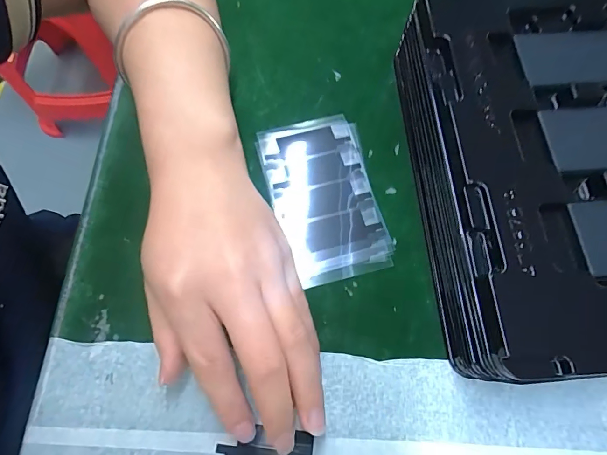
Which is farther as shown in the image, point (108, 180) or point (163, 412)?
point (108, 180)

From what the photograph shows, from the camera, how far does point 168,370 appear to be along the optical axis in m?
0.179

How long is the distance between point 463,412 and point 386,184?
13.4 centimetres

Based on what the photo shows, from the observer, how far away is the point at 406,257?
8.65 inches

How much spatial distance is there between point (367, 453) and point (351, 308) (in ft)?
0.235

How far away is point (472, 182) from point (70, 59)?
4.565 feet

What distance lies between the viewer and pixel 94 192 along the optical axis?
0.762 feet

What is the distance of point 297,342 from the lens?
0.544 feet

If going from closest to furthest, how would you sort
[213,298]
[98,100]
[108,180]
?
1. [213,298]
2. [108,180]
3. [98,100]

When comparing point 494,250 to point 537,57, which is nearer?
point 494,250

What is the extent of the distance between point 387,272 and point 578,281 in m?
0.090

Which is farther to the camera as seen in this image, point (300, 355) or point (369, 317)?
point (369, 317)

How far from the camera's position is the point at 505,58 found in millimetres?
206

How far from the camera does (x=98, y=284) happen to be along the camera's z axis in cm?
21.1

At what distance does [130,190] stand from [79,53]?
3.971ft

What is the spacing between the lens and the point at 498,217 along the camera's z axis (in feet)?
0.557

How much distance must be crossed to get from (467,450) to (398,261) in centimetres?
10.0

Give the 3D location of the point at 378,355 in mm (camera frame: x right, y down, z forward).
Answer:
(40, 69, 199)

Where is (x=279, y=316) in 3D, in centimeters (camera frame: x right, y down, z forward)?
(-1.1, 4.0, 16.4)

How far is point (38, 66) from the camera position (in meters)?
1.221

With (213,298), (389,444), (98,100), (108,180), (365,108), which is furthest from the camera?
(98,100)

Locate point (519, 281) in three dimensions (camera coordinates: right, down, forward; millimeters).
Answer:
(93, 23, 160)

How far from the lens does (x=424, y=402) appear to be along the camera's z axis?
19.3cm
